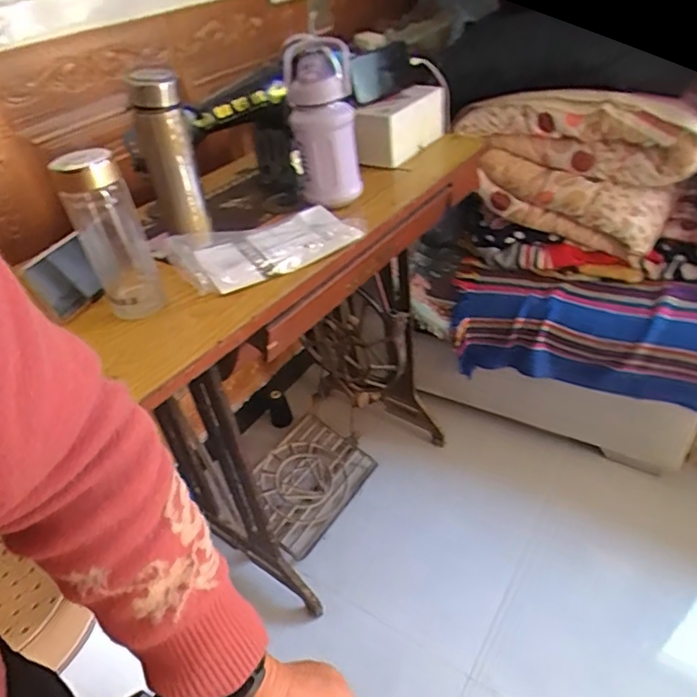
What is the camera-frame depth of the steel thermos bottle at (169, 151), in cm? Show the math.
Edges: (146, 68), (184, 235)
Physical size parallel to the image plane ≈ 23.7 cm
Size in pixels = √((184 - 146)² + (235 - 68)²) = 171 px
Focal length ≈ 530 px
Distance = focal length × physical size / size in pixels = 530 × 23.7 / 171 = 73.5 cm
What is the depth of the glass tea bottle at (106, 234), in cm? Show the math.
Edges: (74, 151), (150, 313)
Physical size parallel to the image plane ≈ 21.1 cm
Size in pixels = √((150 - 74)² + (313 - 151)²) = 179 px
Distance = focal length × physical size / size in pixels = 530 × 21.1 / 179 = 62.5 cm
